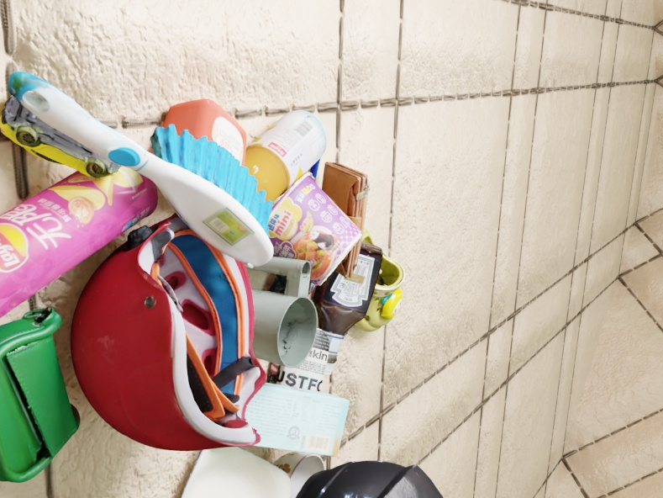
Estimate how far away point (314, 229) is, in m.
0.867
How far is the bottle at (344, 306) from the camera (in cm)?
108.8
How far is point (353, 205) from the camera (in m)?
0.975
